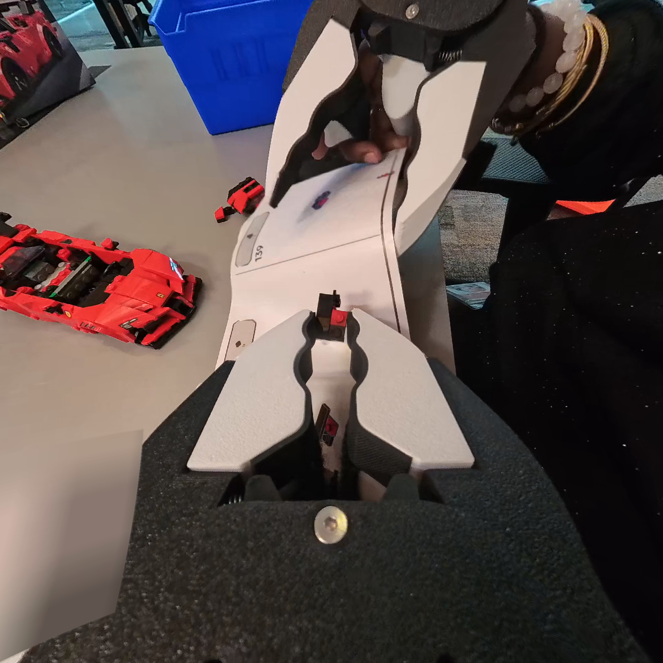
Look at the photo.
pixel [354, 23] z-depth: 14 cm
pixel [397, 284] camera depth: 15 cm
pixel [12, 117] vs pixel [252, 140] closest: pixel [252, 140]
